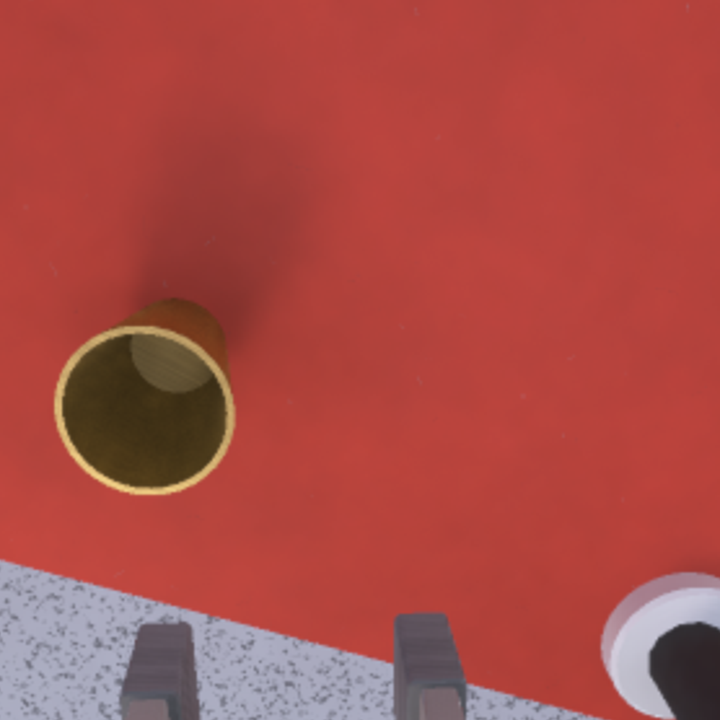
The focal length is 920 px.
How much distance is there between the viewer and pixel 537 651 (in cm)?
53.7

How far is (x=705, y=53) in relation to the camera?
452 mm

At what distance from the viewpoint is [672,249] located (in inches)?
18.74

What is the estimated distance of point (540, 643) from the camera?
1.756 feet

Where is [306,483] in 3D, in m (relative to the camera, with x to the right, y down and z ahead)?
(-0.029, 0.069, 0.498)

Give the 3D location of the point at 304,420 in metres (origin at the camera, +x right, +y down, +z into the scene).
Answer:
(-0.030, 0.034, 0.489)

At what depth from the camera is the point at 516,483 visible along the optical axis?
1.660ft

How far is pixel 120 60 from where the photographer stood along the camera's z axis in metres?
0.436

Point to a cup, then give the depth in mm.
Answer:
(148, 400), 458 mm

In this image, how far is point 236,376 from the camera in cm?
48.0

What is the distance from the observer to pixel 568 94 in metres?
0.453
